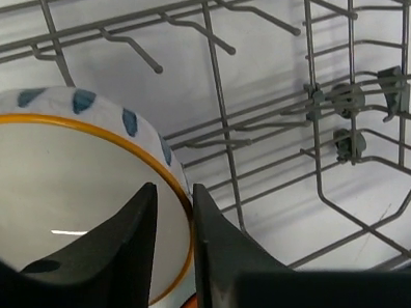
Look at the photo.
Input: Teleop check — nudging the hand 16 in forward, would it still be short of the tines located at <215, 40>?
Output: Nope
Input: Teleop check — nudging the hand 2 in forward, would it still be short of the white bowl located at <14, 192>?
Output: Nope
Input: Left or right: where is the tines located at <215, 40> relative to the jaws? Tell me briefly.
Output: The tines located at <215, 40>? right.
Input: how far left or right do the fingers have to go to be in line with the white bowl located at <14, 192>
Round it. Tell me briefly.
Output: Around 3 in to the left.
